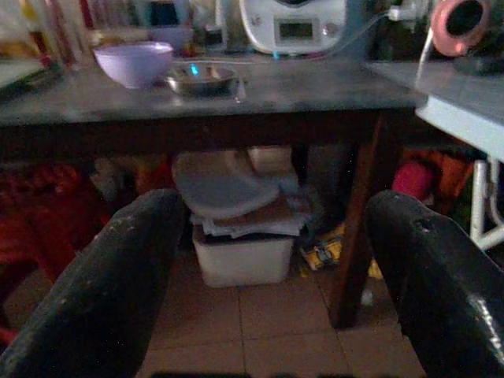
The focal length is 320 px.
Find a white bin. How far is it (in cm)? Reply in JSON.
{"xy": [250, 261], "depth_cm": 96.3}
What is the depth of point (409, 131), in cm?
57.5
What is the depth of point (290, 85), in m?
0.604
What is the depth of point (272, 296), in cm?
97.7
